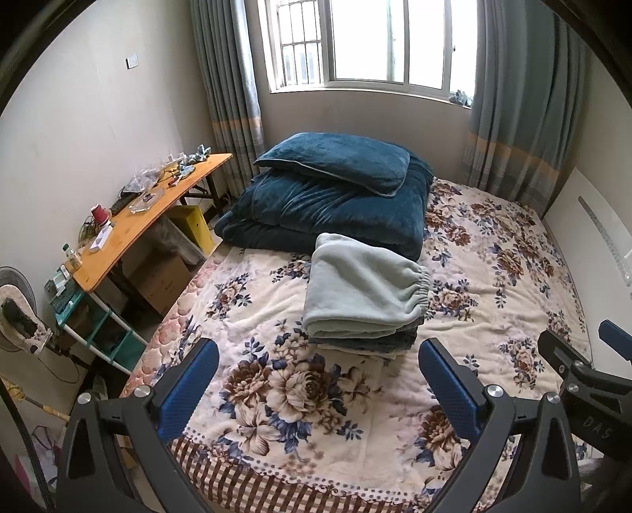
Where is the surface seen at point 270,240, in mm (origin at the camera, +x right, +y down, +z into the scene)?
(-193, -106, 983)

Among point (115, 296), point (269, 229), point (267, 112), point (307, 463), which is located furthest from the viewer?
point (267, 112)

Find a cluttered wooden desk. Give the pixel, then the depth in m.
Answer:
(150,221), 0.916 m

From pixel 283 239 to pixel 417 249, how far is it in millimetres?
525

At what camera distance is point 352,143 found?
3.300 feet

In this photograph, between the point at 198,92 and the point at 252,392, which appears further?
the point at 198,92

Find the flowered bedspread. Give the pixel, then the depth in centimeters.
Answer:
[486, 276], 81.9 centimeters

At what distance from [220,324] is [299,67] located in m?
1.88

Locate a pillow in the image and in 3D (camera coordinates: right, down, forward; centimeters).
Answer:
(340, 162), at (9.5, -42.4, 90.9)

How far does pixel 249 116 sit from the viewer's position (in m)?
1.51

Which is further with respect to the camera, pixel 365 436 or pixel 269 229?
pixel 269 229

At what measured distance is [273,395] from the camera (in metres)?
0.60

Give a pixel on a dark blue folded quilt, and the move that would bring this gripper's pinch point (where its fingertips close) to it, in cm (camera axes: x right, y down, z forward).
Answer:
(332, 213), offset (5.7, -23.1, 74.7)

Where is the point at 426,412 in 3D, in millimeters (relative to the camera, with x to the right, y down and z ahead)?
(306, 408, 528)

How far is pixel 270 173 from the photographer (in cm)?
105.5

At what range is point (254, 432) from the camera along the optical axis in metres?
0.52

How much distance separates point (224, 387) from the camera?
614 millimetres

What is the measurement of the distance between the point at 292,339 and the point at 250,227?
1.758ft

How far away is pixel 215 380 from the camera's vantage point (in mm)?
629

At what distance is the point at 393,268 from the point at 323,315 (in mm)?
202

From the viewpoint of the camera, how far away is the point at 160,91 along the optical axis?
42.54 inches
